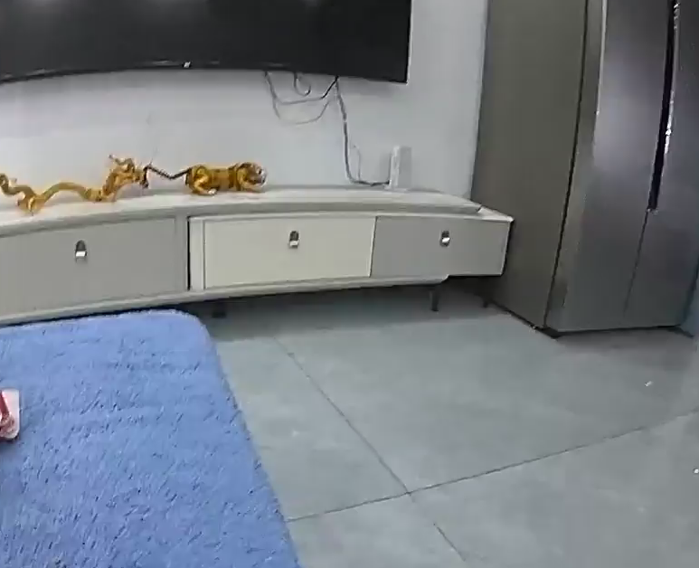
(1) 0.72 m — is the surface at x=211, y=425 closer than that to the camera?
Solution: yes
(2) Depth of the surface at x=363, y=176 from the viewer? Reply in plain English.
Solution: The surface at x=363, y=176 lies at roughly 1.97 m from the camera.
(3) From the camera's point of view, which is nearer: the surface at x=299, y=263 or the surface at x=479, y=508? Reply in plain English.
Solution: Of the surface at x=299, y=263 and the surface at x=479, y=508, the lower depth value goes to the surface at x=479, y=508.
